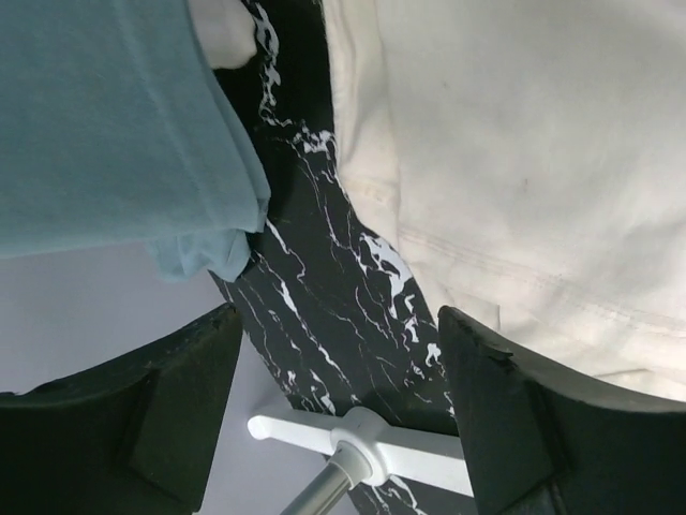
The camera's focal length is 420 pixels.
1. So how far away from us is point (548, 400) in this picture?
7.3cm
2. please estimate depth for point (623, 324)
16.3cm
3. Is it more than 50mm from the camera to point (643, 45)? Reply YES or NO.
YES
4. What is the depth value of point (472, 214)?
18.4cm
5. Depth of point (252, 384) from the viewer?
47.4cm
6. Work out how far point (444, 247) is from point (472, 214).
2.4cm
